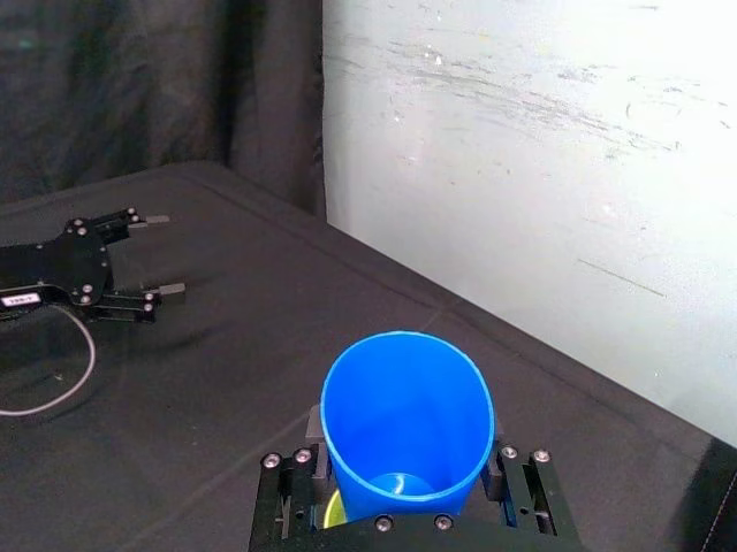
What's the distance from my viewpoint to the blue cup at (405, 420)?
Around 19.2 centimeters.
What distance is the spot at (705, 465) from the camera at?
Looks like 34.4 centimeters.
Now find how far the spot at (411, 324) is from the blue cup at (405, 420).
roughly 28.0 centimeters
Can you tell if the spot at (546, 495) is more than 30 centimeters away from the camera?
no
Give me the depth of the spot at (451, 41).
Close to 69.2 centimeters.
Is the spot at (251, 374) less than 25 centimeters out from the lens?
no
